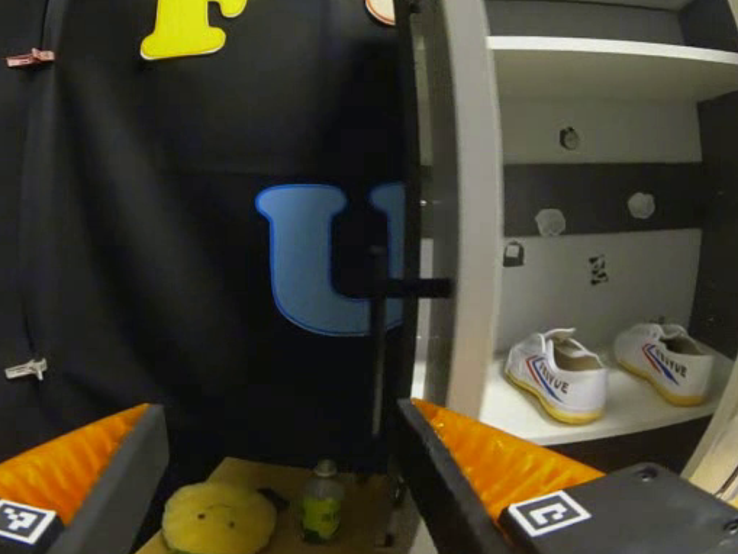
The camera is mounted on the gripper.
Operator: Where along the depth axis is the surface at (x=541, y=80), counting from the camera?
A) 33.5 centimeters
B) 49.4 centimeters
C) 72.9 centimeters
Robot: B
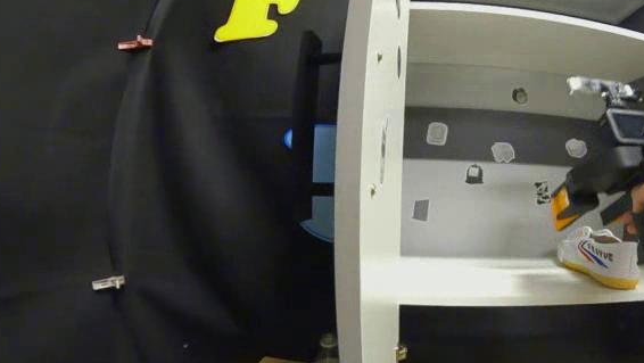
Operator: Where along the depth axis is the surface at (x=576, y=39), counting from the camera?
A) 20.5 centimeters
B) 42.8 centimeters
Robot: B
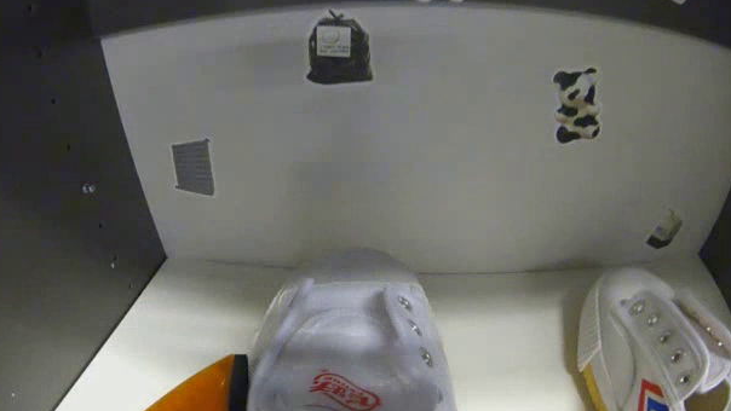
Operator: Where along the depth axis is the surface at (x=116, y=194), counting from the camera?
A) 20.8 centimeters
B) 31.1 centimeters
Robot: A
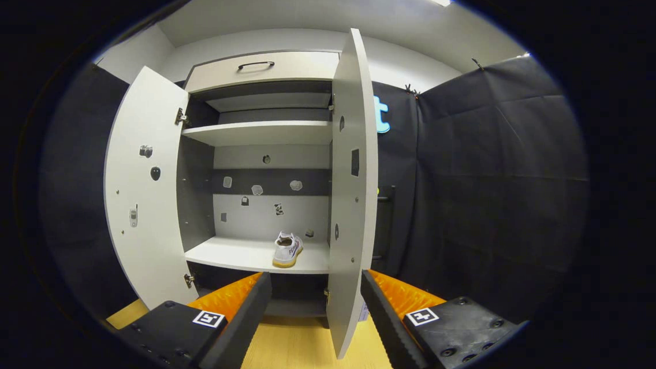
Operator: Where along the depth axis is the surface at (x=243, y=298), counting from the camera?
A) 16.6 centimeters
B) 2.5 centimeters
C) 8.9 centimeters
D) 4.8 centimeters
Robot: C
